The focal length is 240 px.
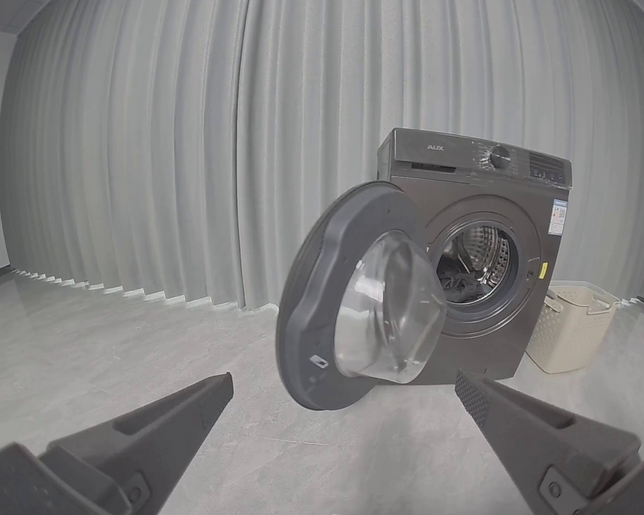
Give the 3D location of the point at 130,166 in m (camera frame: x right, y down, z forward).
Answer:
(-1.110, -0.516, 1.126)

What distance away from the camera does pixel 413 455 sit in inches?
20.68

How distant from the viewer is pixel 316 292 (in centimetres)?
30.6

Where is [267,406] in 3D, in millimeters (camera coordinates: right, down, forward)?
(-189, 497, 718)

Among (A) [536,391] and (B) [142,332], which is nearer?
(A) [536,391]

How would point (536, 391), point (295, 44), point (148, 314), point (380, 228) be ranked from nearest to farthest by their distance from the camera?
point (380, 228) < point (536, 391) < point (295, 44) < point (148, 314)

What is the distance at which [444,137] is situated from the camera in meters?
0.525

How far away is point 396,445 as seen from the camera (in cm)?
56.5

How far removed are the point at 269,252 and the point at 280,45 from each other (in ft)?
3.359

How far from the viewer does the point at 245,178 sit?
1.083 meters

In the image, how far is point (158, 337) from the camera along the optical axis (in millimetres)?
1023

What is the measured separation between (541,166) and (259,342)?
4.090 feet

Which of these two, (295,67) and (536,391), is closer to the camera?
(536,391)

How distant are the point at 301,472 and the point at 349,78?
1490 millimetres

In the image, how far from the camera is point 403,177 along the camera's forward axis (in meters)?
0.572

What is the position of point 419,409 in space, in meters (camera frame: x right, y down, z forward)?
(0.319, 0.513, 0.683)

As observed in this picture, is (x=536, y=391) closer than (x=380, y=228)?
No

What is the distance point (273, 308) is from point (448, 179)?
3.657ft

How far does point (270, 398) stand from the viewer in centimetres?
75.0

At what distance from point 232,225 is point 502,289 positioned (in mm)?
1176

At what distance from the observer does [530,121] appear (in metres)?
0.883

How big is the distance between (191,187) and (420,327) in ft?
4.122

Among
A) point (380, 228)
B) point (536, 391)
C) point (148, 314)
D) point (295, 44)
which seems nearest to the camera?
point (380, 228)
